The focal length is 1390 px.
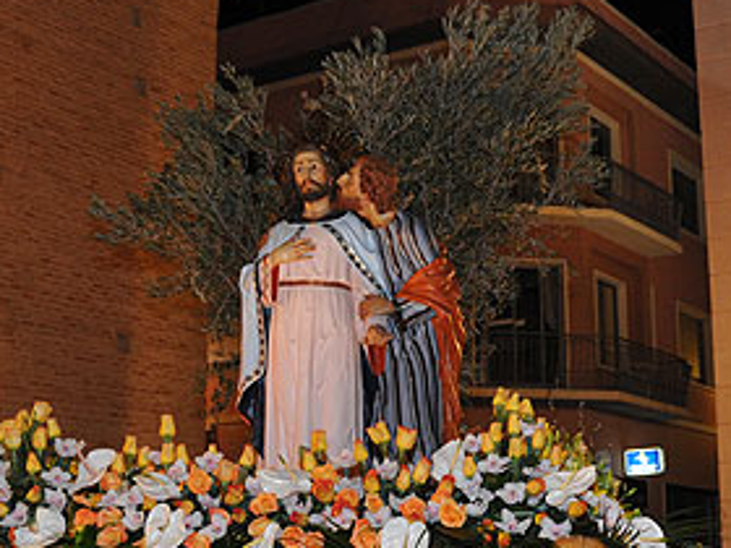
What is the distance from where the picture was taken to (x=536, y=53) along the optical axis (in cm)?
1334

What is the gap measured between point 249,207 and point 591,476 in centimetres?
900

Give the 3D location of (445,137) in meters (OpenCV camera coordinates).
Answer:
(0.75, -1.28, 13.13)

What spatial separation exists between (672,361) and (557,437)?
21710 mm

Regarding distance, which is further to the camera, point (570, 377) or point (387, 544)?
point (570, 377)

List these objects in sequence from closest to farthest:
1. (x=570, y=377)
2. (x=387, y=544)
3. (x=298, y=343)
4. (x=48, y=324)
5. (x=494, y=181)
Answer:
(x=387, y=544)
(x=298, y=343)
(x=494, y=181)
(x=48, y=324)
(x=570, y=377)

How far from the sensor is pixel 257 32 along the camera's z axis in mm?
26928

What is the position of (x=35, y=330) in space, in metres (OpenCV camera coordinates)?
(-4.06, 0.69, 17.03)

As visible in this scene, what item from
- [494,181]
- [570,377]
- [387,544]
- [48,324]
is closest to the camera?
[387,544]

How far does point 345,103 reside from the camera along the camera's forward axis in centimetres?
1349

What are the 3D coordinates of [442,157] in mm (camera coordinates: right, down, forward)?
(727, -1090, 13142)

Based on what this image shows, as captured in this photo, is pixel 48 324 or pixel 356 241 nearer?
pixel 356 241

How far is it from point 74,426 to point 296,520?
12809 mm

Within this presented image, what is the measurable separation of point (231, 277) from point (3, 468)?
8.45 m

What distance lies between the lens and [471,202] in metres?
13.3

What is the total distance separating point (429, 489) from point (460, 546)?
0.78 feet

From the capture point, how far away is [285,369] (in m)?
6.58

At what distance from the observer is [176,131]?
1429cm

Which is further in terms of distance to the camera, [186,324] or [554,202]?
[186,324]

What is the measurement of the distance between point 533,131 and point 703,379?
53.3ft

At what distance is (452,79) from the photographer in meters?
13.2

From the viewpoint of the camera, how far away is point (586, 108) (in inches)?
541

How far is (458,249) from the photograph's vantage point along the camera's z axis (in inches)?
532
